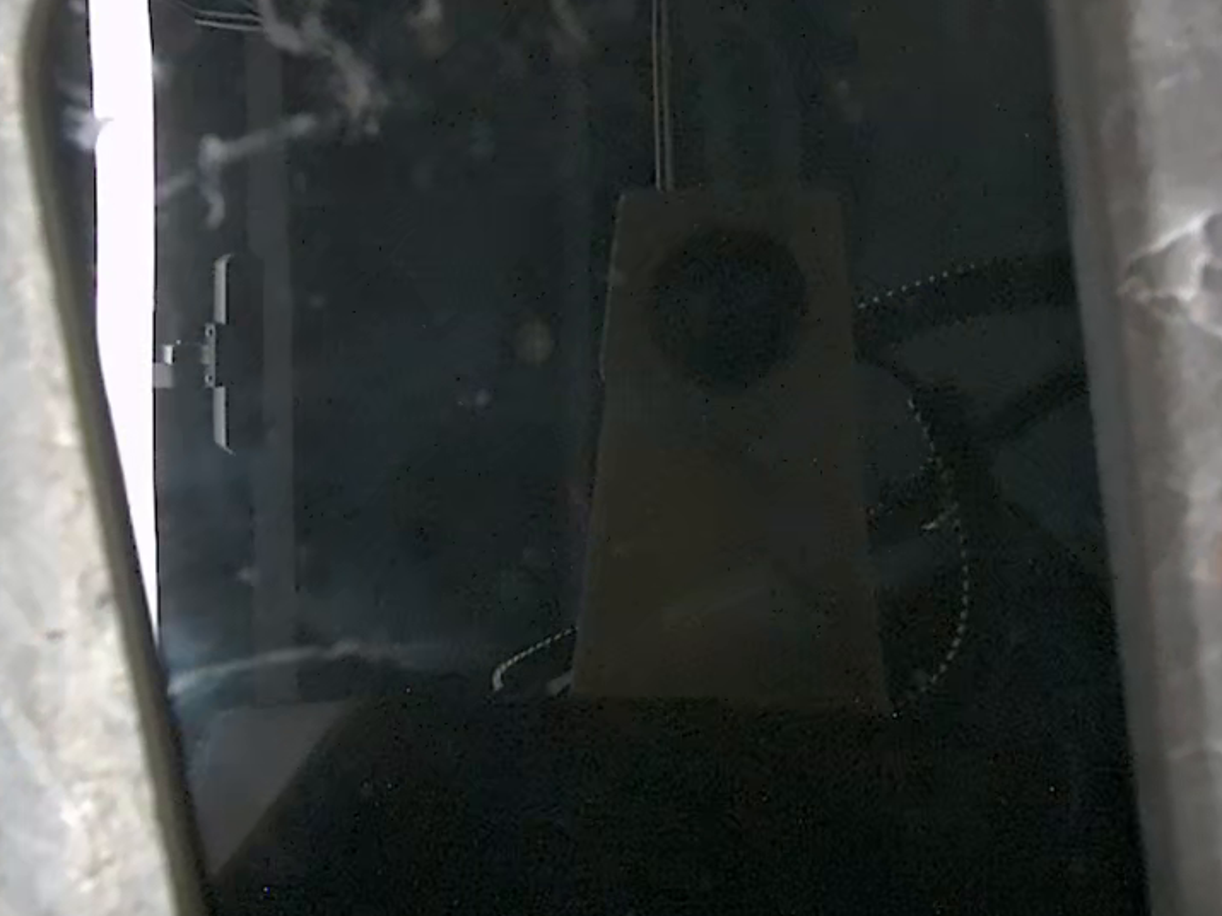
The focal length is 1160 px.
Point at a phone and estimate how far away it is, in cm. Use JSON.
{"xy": [517, 409], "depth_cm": 9.0}
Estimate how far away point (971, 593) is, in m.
0.091
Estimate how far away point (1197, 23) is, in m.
0.092
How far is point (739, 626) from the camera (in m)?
0.091
